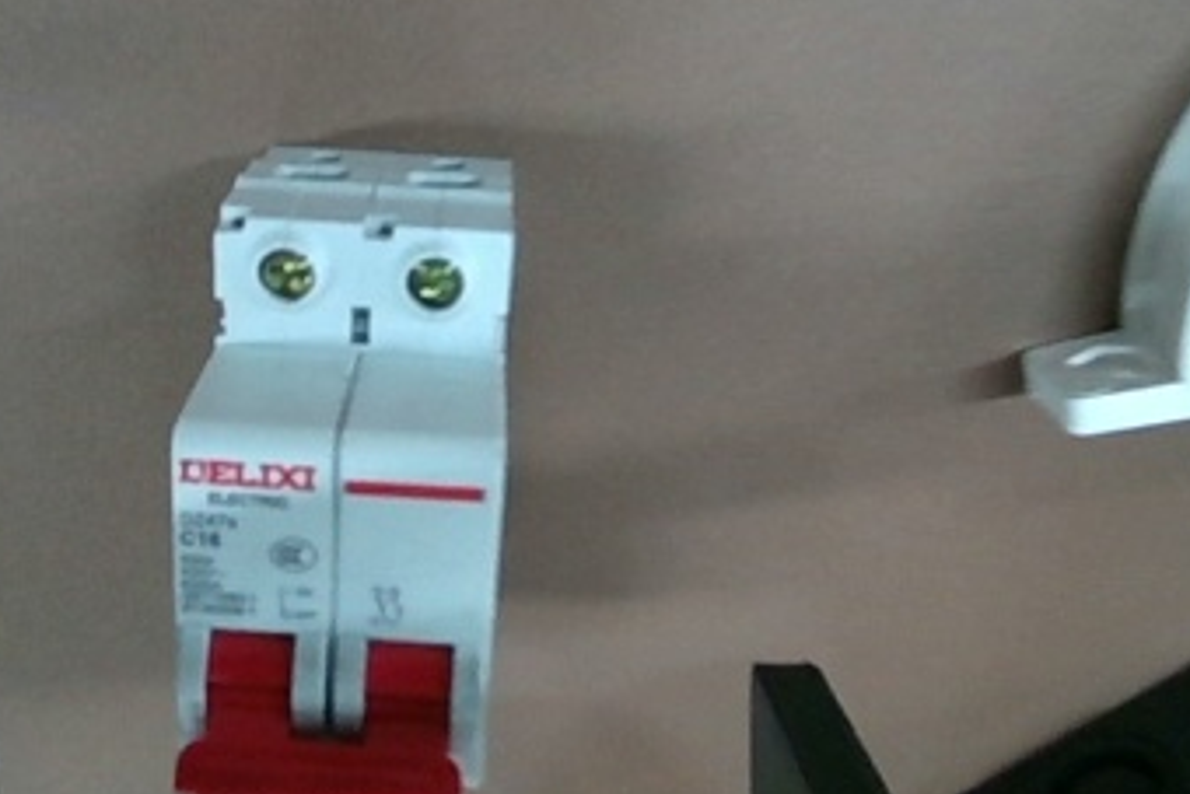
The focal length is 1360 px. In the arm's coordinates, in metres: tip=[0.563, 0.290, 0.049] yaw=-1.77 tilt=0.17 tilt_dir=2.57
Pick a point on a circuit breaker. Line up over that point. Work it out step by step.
Circuit breaker: pixel (351, 480)
Where the gripper would land: (370, 697)
Gap right in the picture ≈ 0.000 m
Gap up in the picture ≈ 0.034 m
Picture right, in the arm's axes = (cos(yaw), sin(yaw)) = (cos(-1.77), sin(-1.77)) = (-0.198, -0.980)
Picture up, in the arm's axes = (-sin(yaw), cos(yaw)) = (0.980, -0.198)
Move = gap right × picture right + gap up × picture up = 0.000 × (-0.198, -0.980) + 0.034 × (0.980, -0.198) = (0.033, -0.007) m
Goal = tip + move = (0.563, 0.290) + (0.033, -0.007) = (0.596, 0.283) m
Length of the move = √(0.033² + (-0.007)²) = 0.034 m
Already lined up (within 0.02 m)? 0.034 ≥ 0.02, so no
